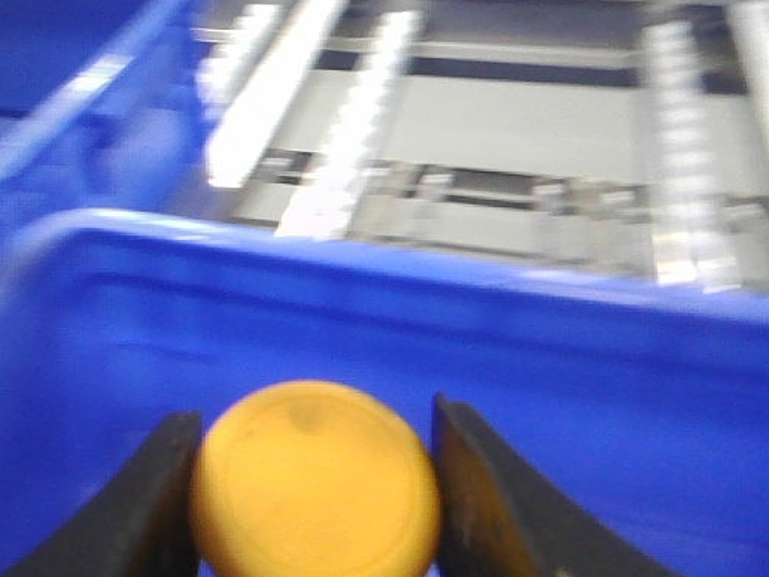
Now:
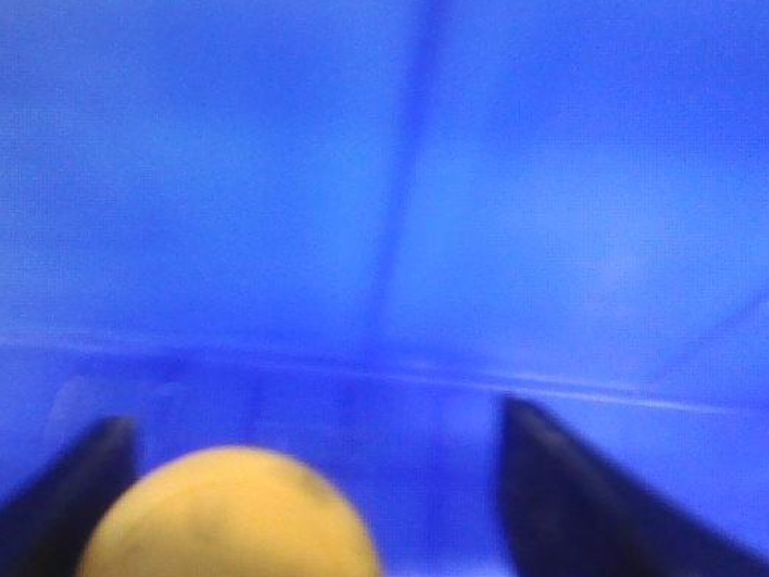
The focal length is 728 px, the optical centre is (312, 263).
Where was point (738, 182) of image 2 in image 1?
[752, 432]
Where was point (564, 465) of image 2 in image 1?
on the gripper
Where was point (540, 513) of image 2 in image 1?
on the gripper
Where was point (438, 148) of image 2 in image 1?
[658, 413]
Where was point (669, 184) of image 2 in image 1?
[731, 431]
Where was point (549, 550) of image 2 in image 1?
on the gripper
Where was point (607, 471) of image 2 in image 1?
on the gripper
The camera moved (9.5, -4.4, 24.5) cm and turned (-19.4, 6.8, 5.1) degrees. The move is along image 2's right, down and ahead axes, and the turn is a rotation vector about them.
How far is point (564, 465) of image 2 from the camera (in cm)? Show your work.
Same point in image 1: it moves with the camera, so can't triangulate
Depth ~ 9.8 cm
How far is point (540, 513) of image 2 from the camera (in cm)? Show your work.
Same point in image 1: it moves with the camera, so can't triangulate
Depth ~ 10.7 cm
